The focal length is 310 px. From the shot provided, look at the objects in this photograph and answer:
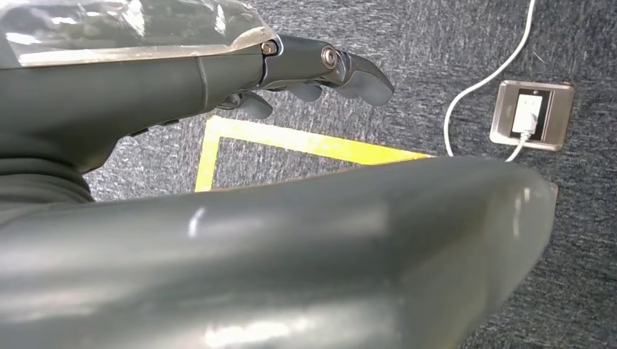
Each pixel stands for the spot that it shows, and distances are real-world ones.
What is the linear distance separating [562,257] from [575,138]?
0.529ft

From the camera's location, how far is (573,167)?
0.418 meters

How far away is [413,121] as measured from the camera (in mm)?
475

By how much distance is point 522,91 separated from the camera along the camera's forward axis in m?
0.429

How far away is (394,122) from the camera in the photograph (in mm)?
480

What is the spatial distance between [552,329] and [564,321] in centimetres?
1.9

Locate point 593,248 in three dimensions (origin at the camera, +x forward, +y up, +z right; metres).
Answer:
(0.414, -0.102, 0.379)

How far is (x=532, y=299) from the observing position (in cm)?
43.0

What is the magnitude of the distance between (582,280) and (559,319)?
6.2 centimetres

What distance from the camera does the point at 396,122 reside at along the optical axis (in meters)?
0.480

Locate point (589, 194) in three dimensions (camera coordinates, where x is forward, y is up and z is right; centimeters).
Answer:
(41.4, -3.0, 37.4)

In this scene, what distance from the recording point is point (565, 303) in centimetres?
42.3

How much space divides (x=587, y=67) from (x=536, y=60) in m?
0.060

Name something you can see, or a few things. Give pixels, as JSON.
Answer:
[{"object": "floor socket", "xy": [531, 115]}]

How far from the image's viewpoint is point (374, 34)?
0.481m
